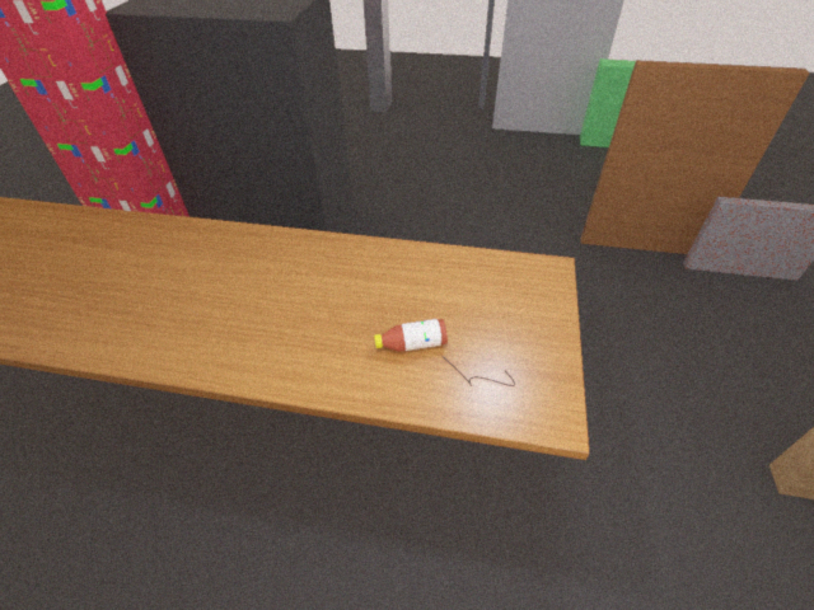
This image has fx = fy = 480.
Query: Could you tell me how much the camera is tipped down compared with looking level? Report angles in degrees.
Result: 46 degrees
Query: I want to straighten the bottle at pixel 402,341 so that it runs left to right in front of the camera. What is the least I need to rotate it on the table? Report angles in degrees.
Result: 11 degrees
